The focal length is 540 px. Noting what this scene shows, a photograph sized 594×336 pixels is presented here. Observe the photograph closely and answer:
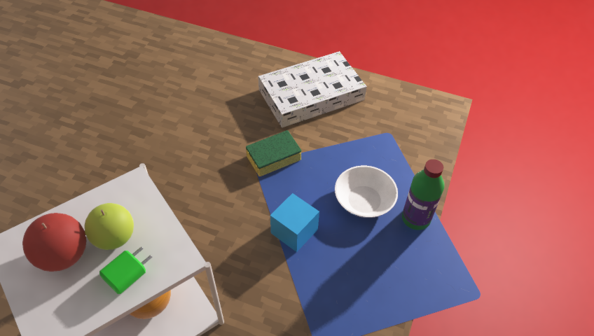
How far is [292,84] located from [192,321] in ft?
1.80

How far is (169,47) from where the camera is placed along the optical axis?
1.31 meters

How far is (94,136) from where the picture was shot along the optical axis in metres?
1.14

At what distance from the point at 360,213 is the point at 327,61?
1.270ft

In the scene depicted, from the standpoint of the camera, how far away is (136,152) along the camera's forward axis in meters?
1.11

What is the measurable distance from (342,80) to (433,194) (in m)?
0.38

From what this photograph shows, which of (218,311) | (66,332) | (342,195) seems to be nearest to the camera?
(66,332)

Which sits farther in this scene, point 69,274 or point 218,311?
point 218,311

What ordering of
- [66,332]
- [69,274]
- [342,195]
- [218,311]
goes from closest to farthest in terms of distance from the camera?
[66,332] < [69,274] < [218,311] < [342,195]

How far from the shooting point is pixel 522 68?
251.9 cm

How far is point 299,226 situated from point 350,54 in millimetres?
1761

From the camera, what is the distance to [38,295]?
0.70 metres

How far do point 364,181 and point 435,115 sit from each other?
0.836 feet

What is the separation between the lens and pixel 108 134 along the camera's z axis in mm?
1140

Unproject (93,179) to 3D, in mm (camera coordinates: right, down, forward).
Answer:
(-400, 23, 1068)

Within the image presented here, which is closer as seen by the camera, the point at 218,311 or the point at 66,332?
the point at 66,332

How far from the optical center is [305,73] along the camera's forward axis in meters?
1.20

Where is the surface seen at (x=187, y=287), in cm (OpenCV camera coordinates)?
(-18.6, 20.2, 92.0)

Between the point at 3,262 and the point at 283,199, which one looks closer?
the point at 3,262

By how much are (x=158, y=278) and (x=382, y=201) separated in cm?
47.7

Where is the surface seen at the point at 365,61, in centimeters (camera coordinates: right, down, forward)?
(31.8, -49.5, 253.2)

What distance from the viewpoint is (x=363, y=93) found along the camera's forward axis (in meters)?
1.19

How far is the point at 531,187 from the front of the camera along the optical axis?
2102 millimetres
